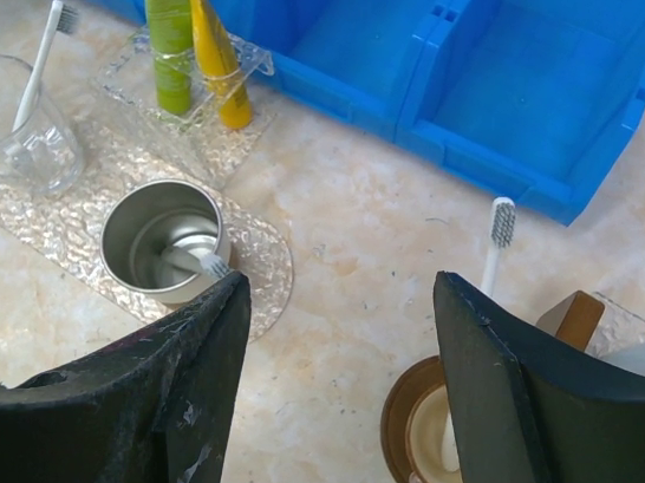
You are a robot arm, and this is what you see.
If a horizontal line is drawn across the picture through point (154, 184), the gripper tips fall below it.
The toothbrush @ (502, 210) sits 0.11m from the gripper's fingertips.
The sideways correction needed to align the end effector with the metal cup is 0.13m to the left.
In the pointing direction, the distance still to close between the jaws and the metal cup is 0.16m.
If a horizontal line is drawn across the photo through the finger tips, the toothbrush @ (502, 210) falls above it.
